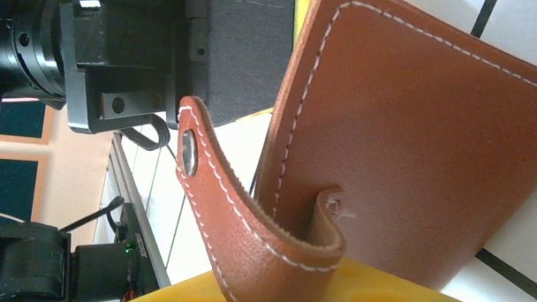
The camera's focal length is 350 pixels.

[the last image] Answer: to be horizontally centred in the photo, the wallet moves left.
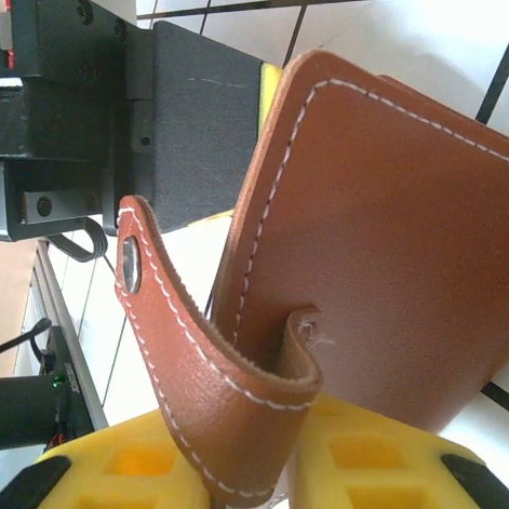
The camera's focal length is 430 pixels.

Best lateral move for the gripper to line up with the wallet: right.
